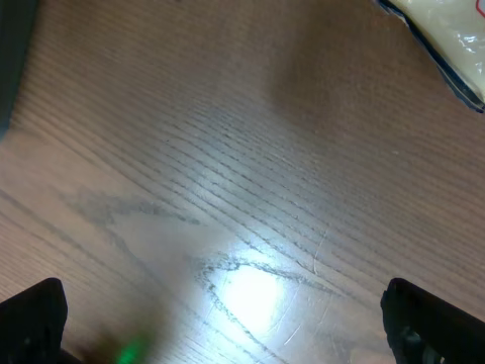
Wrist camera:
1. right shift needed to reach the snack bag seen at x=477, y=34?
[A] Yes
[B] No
[A] Yes
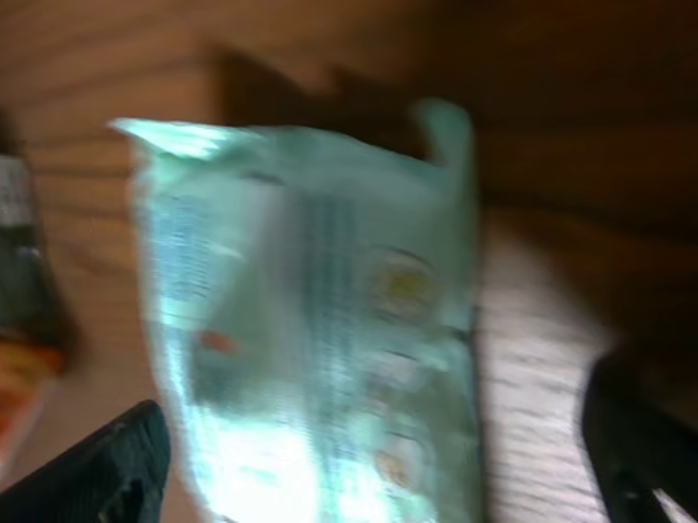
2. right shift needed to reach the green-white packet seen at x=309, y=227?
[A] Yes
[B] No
[B] No
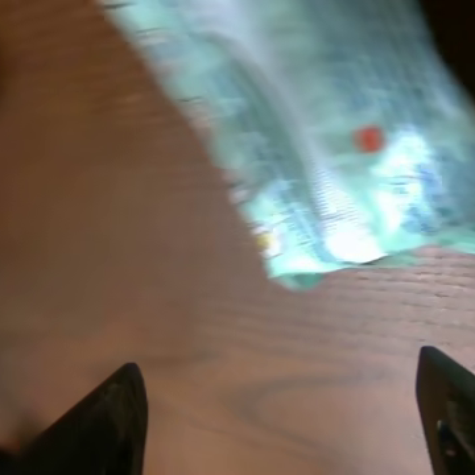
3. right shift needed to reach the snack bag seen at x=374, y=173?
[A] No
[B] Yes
[B] Yes
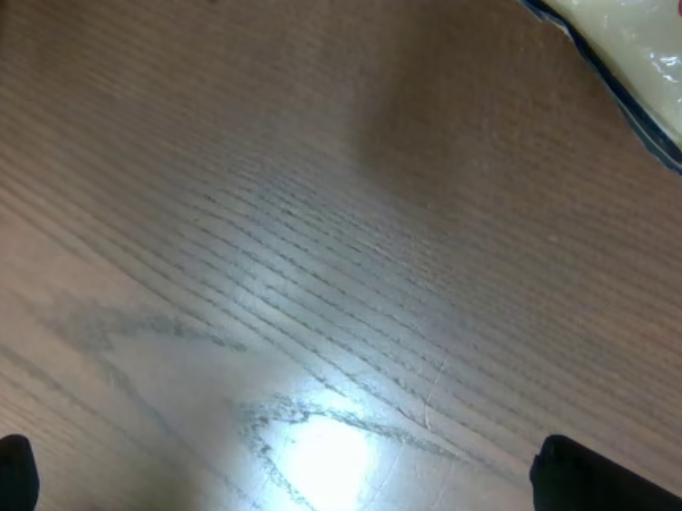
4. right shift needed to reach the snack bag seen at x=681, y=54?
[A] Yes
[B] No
[A] Yes
